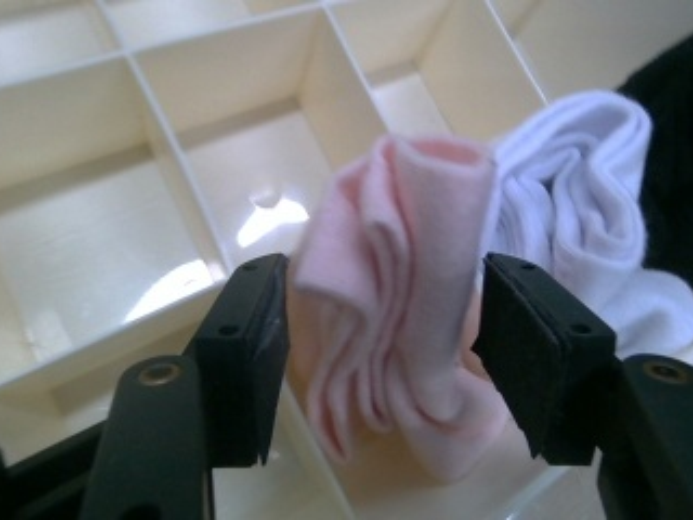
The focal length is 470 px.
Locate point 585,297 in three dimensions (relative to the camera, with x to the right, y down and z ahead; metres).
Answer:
(0.056, 0.009, 0.110)

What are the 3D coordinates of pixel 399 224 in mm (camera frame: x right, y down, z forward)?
(10, -7, 89)

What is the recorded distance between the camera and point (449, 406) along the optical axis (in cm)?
10.3

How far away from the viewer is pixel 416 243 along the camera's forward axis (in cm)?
8.9

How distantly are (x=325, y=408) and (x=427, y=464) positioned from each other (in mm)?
28

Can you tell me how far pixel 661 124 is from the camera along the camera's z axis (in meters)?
0.14

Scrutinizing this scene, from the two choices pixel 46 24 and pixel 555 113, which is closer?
pixel 555 113

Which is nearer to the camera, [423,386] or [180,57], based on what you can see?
[423,386]

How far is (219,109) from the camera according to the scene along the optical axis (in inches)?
6.38

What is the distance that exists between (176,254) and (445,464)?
10.4 cm

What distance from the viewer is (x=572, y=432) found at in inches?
2.81

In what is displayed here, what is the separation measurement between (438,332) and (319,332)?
25mm

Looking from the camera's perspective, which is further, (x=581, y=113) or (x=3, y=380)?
(x=581, y=113)

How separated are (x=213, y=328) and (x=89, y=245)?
0.327 feet

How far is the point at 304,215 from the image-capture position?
0.17 m

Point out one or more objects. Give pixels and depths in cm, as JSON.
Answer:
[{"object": "white sock", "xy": [583, 204], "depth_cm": 12.1}, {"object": "rolled pink sock", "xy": [390, 326], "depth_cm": 9.5}]

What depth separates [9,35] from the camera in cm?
15.4

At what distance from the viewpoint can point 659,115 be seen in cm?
14.2
